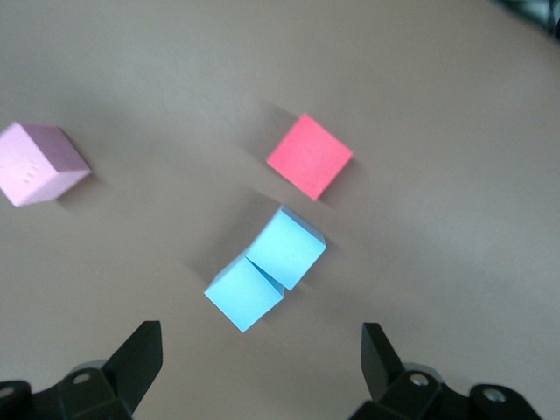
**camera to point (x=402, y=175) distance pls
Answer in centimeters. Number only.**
38.7

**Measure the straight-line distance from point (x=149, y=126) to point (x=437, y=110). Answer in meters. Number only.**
0.325

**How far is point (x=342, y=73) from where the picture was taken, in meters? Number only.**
0.371

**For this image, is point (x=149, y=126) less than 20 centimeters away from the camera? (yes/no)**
no

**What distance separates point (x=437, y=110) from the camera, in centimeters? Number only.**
37.5

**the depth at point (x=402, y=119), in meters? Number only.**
0.377

